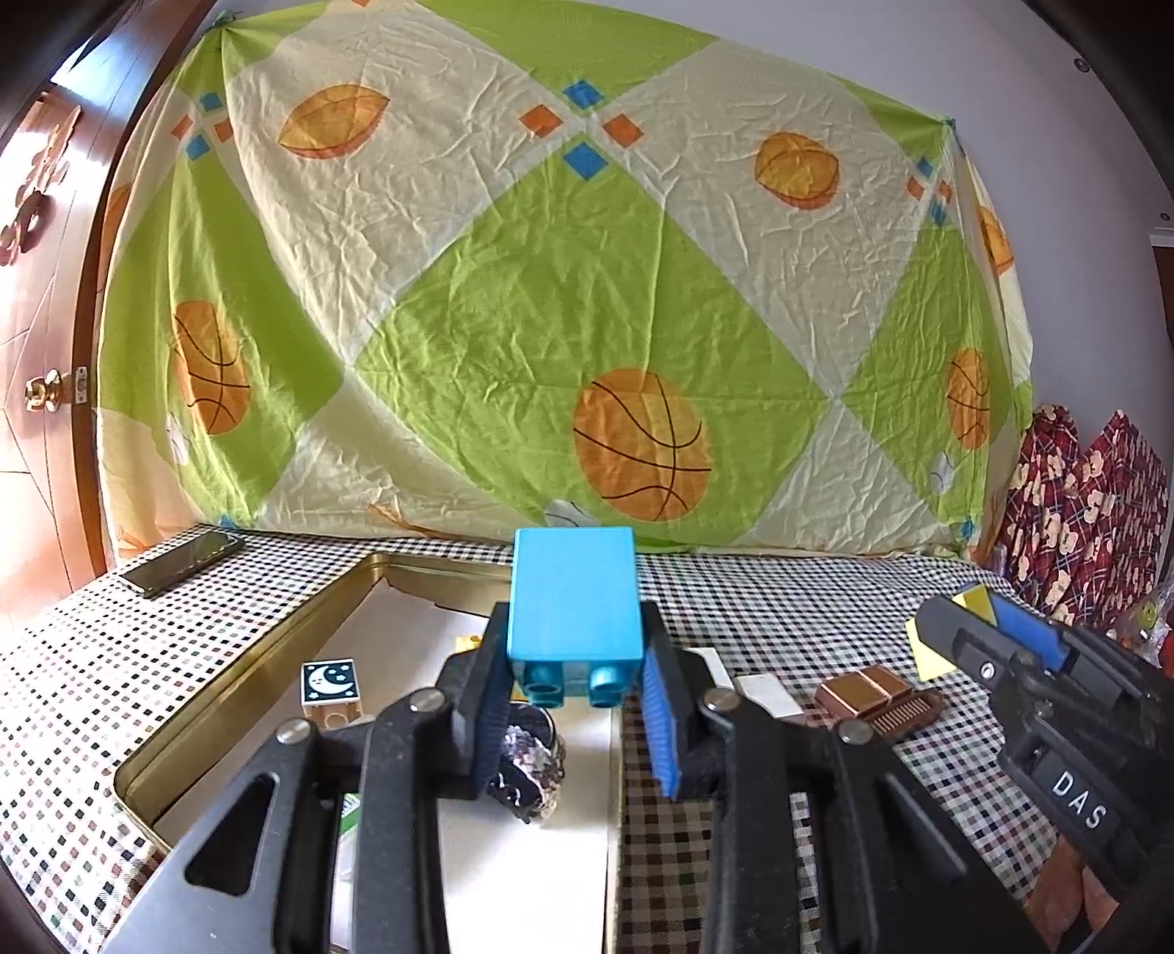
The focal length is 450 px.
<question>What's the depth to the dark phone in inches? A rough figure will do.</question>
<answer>14</answer>
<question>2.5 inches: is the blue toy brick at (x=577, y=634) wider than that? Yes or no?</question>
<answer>no</answer>
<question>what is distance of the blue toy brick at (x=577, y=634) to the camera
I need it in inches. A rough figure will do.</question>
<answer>4</answer>
